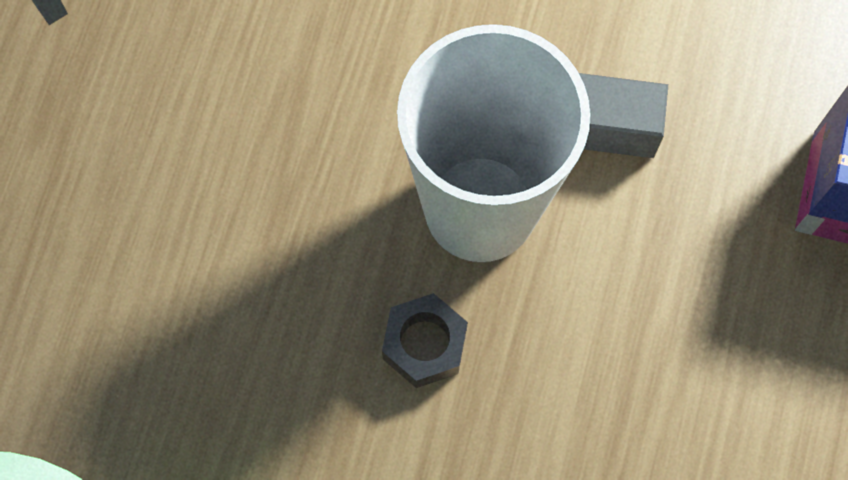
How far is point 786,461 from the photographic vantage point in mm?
600

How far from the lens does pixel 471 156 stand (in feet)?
2.065

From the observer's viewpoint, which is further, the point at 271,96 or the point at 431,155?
the point at 271,96

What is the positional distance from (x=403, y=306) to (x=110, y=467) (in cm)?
13.6

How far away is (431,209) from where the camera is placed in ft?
1.860

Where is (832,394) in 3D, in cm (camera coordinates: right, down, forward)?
(16.9, 6.4, 60.8)

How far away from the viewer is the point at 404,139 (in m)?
0.521

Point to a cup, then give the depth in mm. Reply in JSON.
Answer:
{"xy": [490, 135], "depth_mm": 611}

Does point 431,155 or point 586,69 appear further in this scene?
point 586,69

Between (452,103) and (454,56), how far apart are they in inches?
1.45

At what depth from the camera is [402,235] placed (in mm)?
627

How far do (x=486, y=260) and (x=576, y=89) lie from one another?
4.56 inches

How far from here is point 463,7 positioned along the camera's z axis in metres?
0.657

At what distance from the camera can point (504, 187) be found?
24.75 inches

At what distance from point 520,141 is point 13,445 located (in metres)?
0.242

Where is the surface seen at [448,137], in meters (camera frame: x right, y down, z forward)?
(0.010, -0.042, 0.602)

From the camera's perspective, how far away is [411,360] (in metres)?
0.594

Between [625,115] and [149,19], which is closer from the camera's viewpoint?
[625,115]
